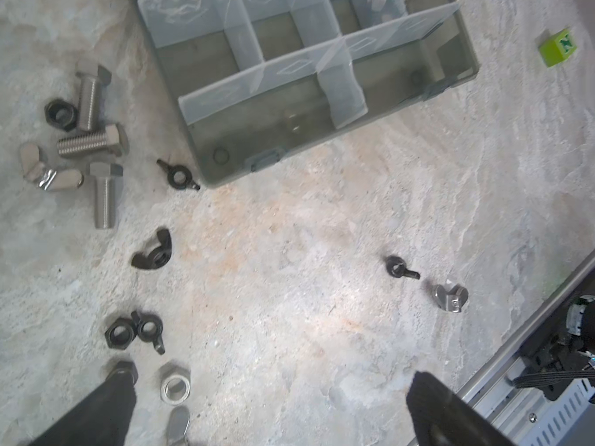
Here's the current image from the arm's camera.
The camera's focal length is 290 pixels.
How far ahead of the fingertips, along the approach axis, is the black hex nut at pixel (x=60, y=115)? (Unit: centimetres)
19.3 centimetres.
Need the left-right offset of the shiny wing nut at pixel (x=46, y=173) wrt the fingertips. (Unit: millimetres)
Left 170 millimetres.
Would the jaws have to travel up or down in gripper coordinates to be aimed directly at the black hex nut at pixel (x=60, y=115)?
Up.
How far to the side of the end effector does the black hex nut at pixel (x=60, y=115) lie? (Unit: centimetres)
Left 17.0 centimetres.
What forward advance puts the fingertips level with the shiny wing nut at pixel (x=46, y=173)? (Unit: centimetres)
15.7 centimetres.
